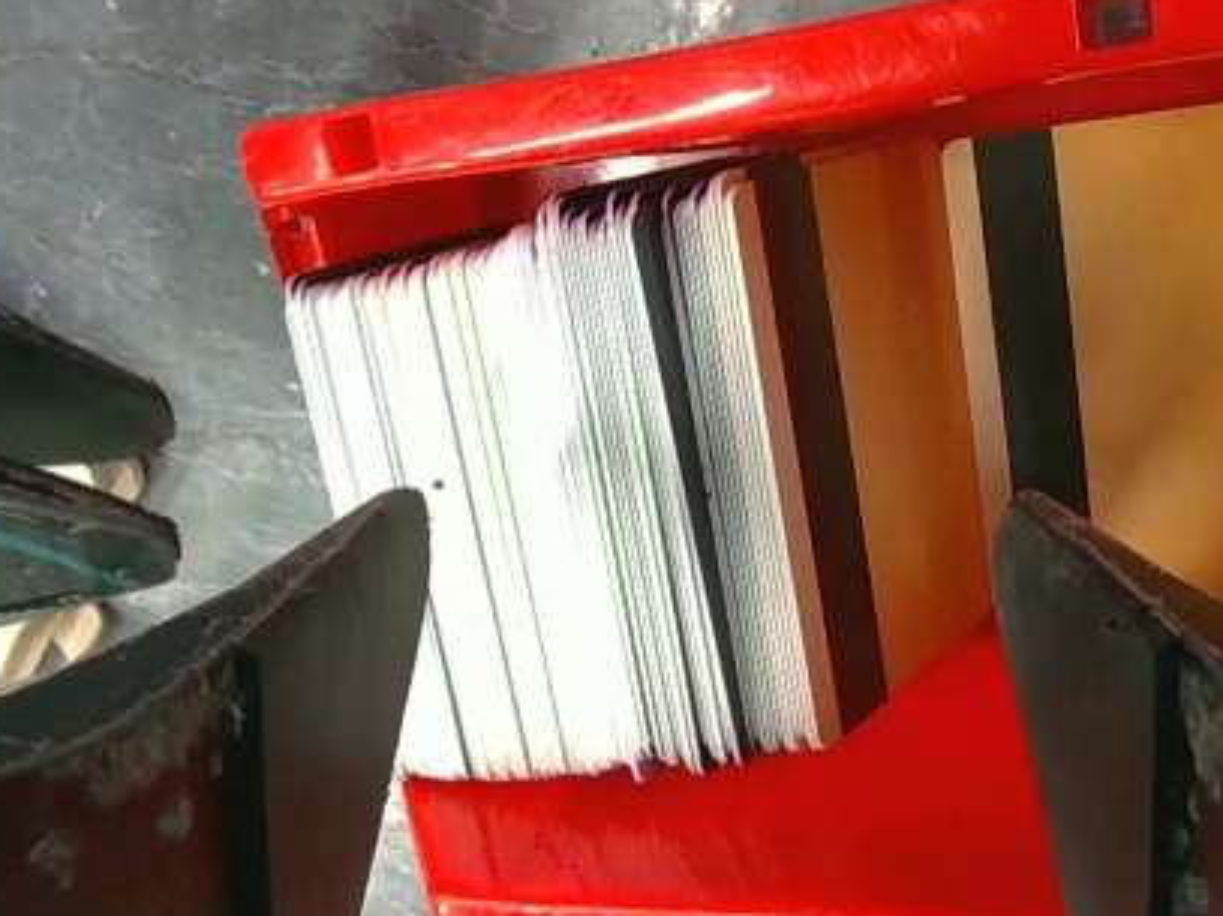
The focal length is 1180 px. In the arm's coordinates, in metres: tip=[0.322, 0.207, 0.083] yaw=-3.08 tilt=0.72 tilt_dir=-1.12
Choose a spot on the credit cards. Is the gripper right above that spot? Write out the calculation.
Credit cards: pixel (548, 509)
Where the gripper would land: (744, 475)
Offset right in the picture ~ -0.030 m
Offset up in the picture ~ -0.008 m
Picture right, in the arm's axes = (cos(yaw), sin(yaw)) = (cos(-3.08), sin(-3.08)) = (-0.998, -0.062)
Picture up, in the arm's axes = (-sin(yaw), cos(yaw)) = (0.062, -0.998)
Move = offset right * picture right + offset up * picture up = -0.030 * (-0.998, -0.062) + (-0.008) * (0.062, -0.998) = (0.029, 0.010) m
Goal = tip + move = (0.322, 0.207) + (0.029, 0.010) = (0.351, 0.217) m
Length of the move = sqrt(0.029**2 + 0.010**2) = 0.031 m
Lined up (within 0.02 m)? 0.031 >= 0.02, so no
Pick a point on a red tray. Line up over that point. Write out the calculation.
Red tray: pixel (878, 103)
Where the gripper would land: (744, 475)
Offset right in the picture ~ 0.023 m
Offset up in the picture ~ 0.051 m
Picture right, in the arm's axes = (cos(yaw), sin(yaw)) = (cos(-3.08), sin(-3.08)) = (-0.998, -0.062)
Picture up, in the arm's axes = (-sin(yaw), cos(yaw)) = (0.062, -0.998)
Move = offset right * picture right + offset up * picture up = 0.023 * (-0.998, -0.062) + 0.051 * (0.062, -0.998) = (-0.020, -0.052) m
Goal = tip + move = (0.322, 0.207) + (-0.020, -0.052) = (0.302, 0.155) m
Length of the move = sqrt((-0.020)**2 + (-0.052)**2) = 0.056 m
Lined up to begin with (within 0.02 m)? 0.056 >= 0.02, so no
